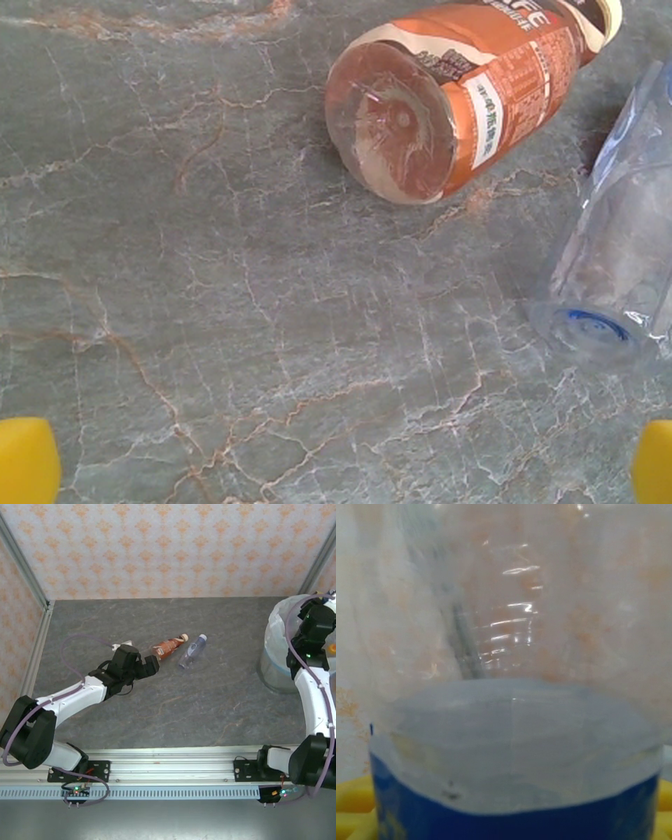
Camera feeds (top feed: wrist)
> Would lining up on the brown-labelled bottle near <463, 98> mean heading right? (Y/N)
Y
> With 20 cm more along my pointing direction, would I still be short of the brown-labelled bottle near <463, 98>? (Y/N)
N
